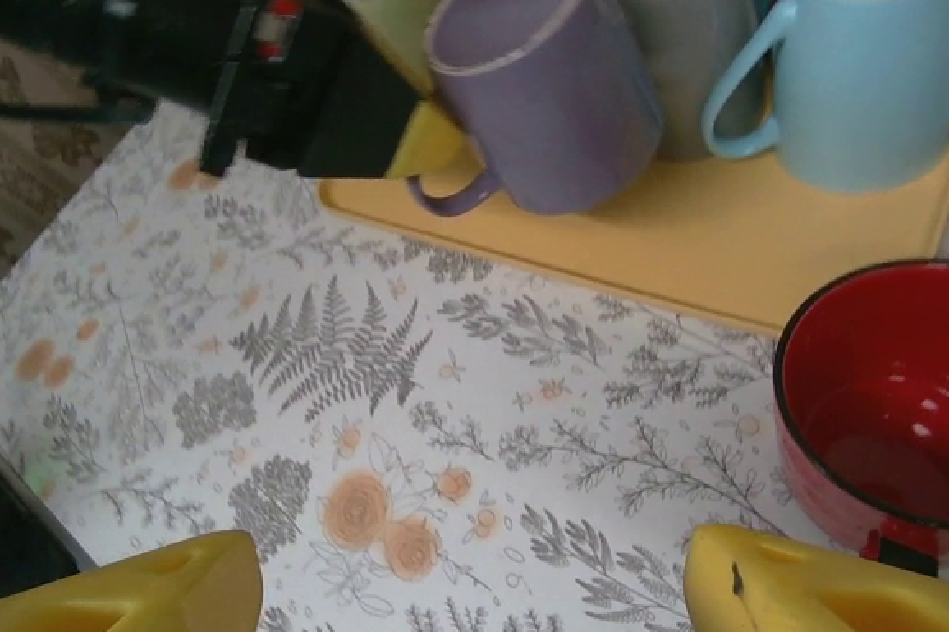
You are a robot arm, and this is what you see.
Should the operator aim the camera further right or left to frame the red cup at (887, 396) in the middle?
right
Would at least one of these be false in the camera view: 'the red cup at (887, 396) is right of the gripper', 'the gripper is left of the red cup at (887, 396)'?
no
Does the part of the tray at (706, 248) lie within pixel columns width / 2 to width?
yes
